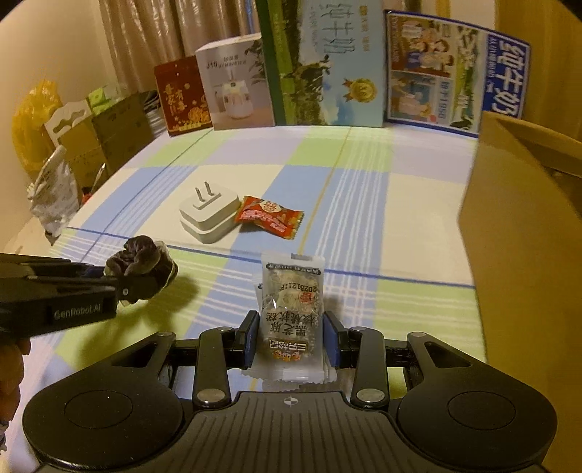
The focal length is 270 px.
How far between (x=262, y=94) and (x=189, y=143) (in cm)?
17.4

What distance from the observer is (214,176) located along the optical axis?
1.247 ft

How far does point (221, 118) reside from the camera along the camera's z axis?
1.608 feet

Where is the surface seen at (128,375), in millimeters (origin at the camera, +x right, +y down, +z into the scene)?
(-42, 33, 57)

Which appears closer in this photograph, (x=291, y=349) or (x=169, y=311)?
(x=291, y=349)

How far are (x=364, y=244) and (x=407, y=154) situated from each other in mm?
208

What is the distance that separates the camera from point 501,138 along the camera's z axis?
143 mm

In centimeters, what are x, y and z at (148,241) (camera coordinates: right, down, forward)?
(-11.3, -0.8, 19.9)

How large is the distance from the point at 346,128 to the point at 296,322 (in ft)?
1.368

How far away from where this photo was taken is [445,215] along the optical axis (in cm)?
26.8

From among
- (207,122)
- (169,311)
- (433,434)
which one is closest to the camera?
(433,434)

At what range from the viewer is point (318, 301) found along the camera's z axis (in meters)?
0.141

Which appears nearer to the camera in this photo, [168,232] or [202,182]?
[168,232]

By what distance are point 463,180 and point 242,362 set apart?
36.1cm

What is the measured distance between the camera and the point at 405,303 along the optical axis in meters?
0.205

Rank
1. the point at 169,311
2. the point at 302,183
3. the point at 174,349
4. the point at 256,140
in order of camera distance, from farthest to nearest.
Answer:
the point at 256,140
the point at 302,183
the point at 169,311
the point at 174,349

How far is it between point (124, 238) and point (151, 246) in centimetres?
15.7

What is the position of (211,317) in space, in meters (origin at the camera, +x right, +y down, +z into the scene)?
(-0.066, 0.056, 0.219)

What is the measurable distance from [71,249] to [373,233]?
41.6cm

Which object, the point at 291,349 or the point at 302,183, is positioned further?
the point at 302,183

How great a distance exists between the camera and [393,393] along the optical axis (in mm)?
140

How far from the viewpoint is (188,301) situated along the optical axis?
0.764 ft

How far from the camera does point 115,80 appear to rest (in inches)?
51.30
